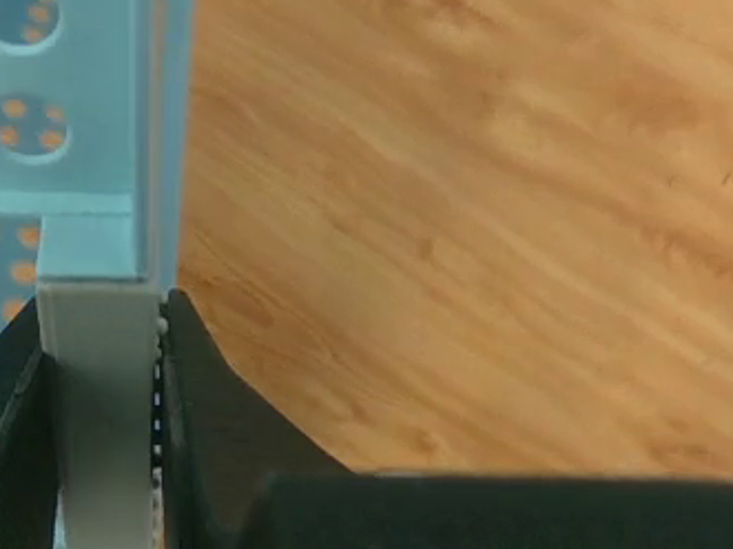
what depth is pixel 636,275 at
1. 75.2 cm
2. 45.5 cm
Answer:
2
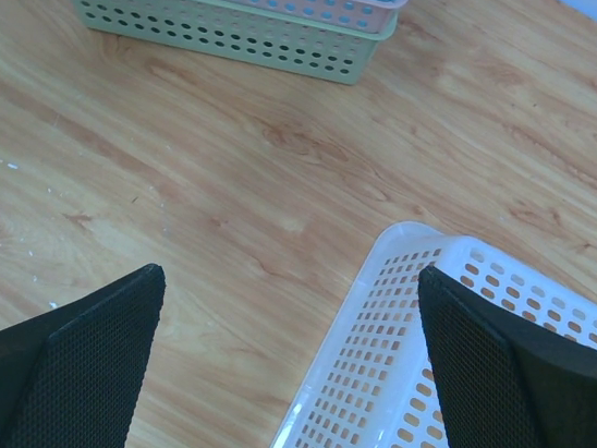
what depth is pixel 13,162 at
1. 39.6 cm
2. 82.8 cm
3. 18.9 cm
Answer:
1
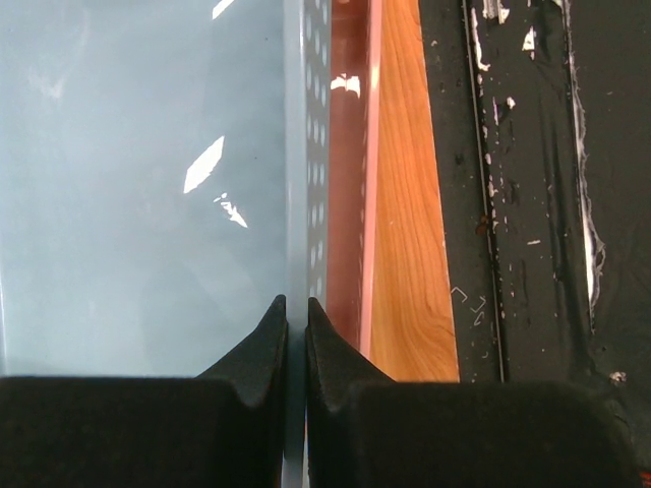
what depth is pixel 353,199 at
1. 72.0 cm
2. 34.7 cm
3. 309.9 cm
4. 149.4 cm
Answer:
2
